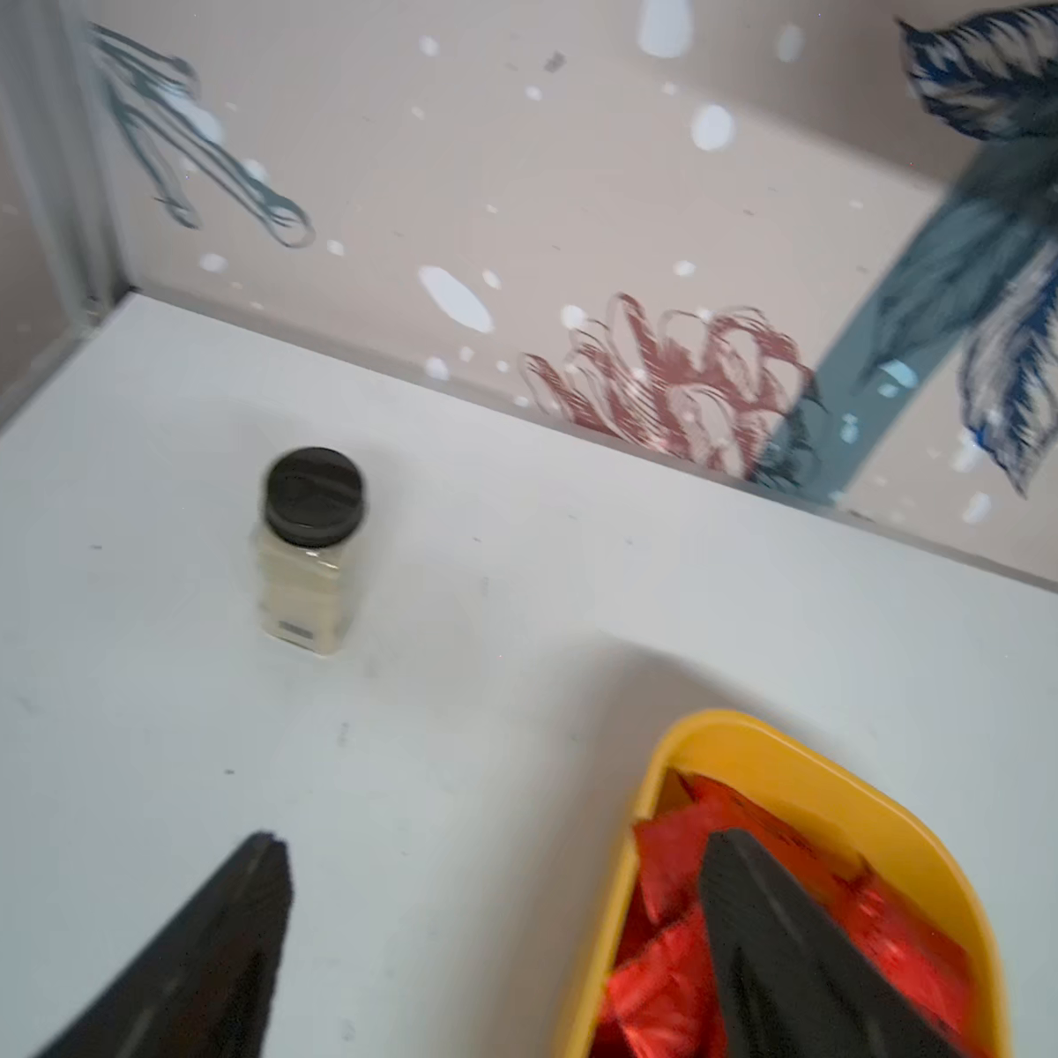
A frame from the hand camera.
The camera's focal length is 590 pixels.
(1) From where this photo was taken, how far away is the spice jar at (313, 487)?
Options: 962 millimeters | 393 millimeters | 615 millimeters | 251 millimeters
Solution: 251 millimeters
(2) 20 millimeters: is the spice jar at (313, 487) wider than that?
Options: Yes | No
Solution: Yes
